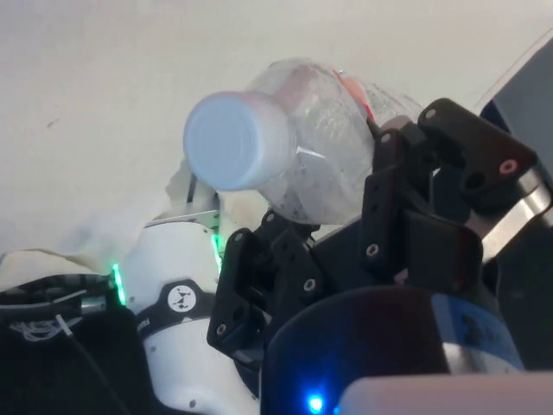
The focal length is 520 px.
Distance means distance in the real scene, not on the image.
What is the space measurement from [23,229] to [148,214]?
0.154m

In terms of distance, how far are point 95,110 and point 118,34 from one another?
0.100m

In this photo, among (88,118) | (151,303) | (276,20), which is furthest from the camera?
(151,303)

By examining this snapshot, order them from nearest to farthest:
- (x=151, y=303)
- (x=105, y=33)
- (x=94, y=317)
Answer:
1. (x=105, y=33)
2. (x=151, y=303)
3. (x=94, y=317)

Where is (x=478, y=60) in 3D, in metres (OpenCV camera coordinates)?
(0.242, -0.188, 0.641)

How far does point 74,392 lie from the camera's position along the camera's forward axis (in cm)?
102.7

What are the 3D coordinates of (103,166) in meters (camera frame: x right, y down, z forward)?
(-0.199, -0.057, 0.601)

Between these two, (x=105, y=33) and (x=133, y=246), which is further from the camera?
(x=133, y=246)

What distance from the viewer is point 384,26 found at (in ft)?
1.744

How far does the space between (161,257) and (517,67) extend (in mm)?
534

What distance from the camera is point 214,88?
0.537 m

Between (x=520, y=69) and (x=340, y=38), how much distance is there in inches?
13.38

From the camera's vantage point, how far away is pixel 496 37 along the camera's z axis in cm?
61.0

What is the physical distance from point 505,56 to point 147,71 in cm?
43.8

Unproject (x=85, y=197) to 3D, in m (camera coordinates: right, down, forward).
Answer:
(-0.236, -0.023, 0.648)

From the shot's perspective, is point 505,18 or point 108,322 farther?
point 108,322

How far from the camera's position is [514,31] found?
610 mm

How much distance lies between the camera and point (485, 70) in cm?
66.7

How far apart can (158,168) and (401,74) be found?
1.013ft

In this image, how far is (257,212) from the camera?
2.759 ft

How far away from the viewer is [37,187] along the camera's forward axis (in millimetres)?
600

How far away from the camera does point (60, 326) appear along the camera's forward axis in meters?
0.965

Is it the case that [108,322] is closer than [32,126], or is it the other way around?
[32,126]
